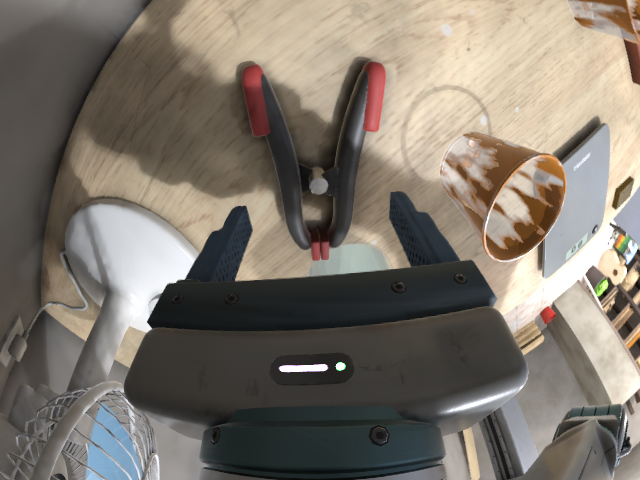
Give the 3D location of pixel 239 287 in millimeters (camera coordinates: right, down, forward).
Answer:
(-26, 15, 77)

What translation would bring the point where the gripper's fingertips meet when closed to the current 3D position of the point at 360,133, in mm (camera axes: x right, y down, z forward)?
(27, -52, -7)

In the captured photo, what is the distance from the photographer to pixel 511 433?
43.4 cm

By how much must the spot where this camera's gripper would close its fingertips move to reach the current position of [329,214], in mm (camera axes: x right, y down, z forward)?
(9, -3, 54)

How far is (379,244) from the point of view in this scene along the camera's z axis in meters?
0.242

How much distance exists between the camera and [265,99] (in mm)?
138

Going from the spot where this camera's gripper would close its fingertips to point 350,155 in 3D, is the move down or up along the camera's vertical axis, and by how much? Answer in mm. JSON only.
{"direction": "up", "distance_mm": 39}

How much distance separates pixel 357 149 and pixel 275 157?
55 millimetres

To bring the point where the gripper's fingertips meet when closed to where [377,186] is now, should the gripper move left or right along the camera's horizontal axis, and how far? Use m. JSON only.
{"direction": "right", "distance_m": 0.049}

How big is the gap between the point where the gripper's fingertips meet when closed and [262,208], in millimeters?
66

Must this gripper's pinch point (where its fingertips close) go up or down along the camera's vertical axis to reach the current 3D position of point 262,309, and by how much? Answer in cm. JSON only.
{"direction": "down", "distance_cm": 3.9}

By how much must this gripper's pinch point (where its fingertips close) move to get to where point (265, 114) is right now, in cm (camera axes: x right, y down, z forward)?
(-3.3, -6.0, -2.0)

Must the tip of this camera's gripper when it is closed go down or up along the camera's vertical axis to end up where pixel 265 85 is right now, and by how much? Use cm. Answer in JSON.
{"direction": "up", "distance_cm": 7.7}

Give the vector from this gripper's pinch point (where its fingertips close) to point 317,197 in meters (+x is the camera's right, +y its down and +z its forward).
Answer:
(-0.001, -0.016, 0.044)

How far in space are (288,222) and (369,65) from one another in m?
0.127

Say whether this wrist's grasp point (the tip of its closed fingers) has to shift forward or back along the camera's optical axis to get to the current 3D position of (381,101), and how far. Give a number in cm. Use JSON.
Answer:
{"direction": "back", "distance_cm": 2.0}

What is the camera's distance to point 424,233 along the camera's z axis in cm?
11.3

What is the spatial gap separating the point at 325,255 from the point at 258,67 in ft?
0.496

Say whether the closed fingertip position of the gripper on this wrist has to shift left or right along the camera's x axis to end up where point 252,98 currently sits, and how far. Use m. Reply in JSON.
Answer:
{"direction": "left", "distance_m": 0.041}

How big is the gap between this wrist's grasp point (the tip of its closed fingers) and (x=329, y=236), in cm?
5.0
